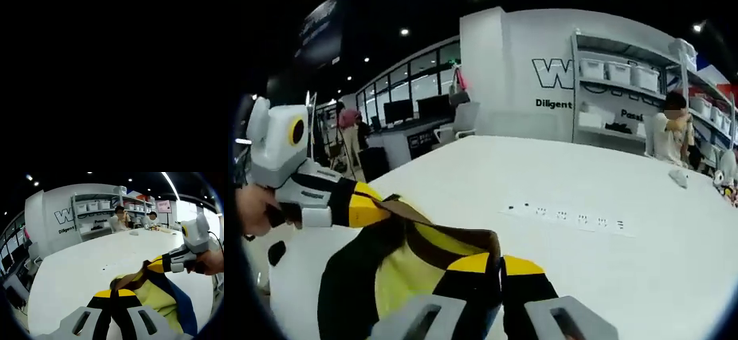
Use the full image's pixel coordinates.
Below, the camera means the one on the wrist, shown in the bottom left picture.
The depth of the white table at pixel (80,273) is 32.6 centimeters.
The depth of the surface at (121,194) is 190.6 centimeters.
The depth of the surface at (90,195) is 156.5 centimeters.
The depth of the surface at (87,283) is 27.0 centimeters.
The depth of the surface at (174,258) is 12.2 centimeters.
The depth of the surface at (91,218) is 225.7 centimeters.
